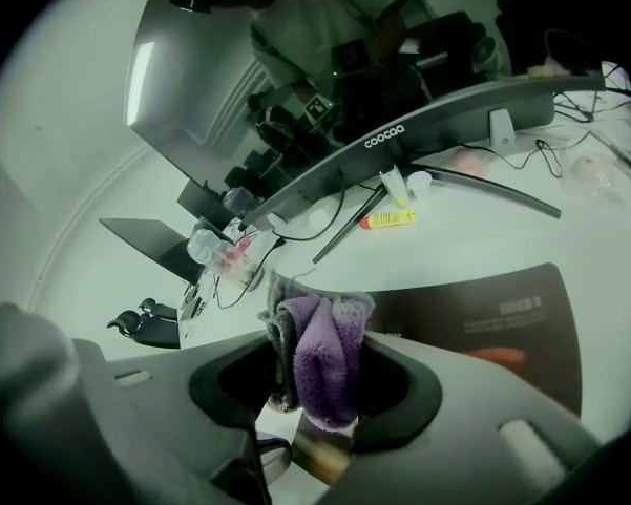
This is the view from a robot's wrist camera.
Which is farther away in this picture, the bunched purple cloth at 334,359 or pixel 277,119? Pixel 277,119 is further.
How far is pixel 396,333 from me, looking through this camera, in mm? 127 mm, roughly.
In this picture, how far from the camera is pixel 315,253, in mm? Around 290 mm.
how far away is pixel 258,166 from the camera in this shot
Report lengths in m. 0.206 m.
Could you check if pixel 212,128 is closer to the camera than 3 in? No
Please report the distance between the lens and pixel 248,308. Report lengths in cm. 33.9 cm or so.
